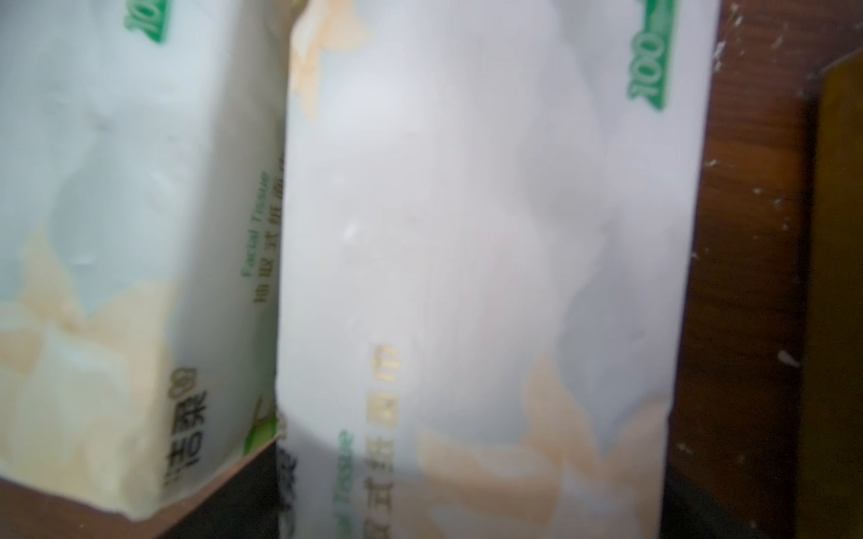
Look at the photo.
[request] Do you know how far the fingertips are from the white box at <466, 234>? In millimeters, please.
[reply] 68 mm
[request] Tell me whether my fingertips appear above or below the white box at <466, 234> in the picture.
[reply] below
